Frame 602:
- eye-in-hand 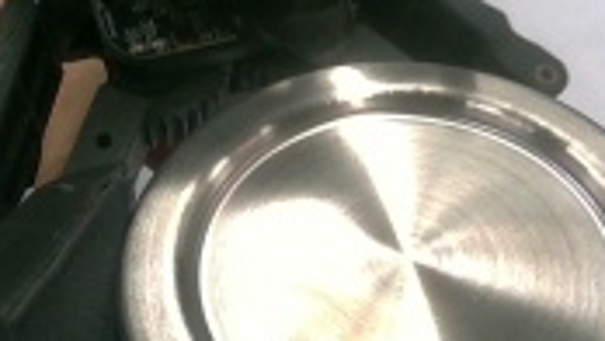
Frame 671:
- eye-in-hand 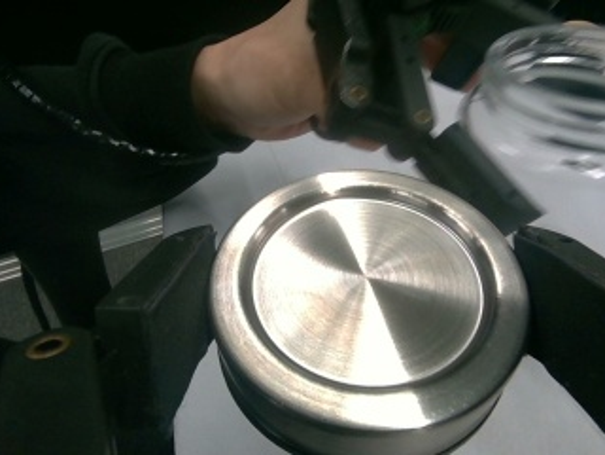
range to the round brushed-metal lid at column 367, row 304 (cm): 8
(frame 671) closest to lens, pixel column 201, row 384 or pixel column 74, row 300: pixel column 201, row 384
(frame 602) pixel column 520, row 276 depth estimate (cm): 8
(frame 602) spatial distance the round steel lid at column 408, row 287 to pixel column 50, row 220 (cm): 4
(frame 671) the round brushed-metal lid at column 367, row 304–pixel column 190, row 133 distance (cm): 19
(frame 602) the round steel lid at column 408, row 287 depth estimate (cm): 8
